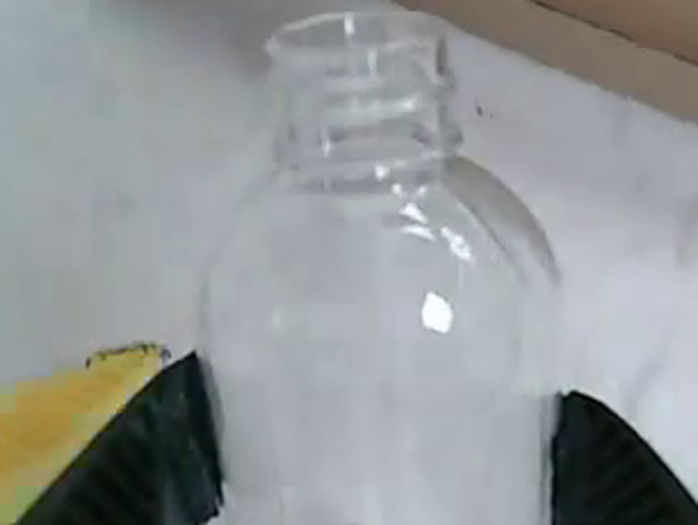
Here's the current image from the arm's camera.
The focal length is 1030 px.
pixel (183, 124) range from camera: 24.4 centimeters
distance from camera to pixel (532, 135): 23.2 centimeters
distance camera to pixel (626, 254): 22.6 centimeters
direct distance pixel (530, 67)–pixel (10, 197): 12.5 centimeters
camera-to-pixel (525, 131) distance: 23.2 centimeters
range to pixel (10, 197): 24.9 centimeters
estimated depth of pixel (530, 67): 23.2 centimeters
